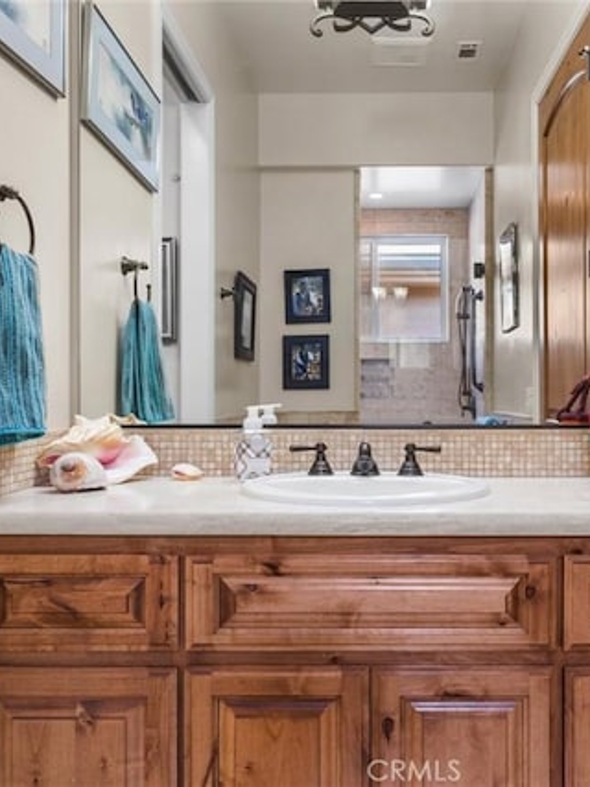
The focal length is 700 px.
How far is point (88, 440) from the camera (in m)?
1.592
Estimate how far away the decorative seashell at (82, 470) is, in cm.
144.8
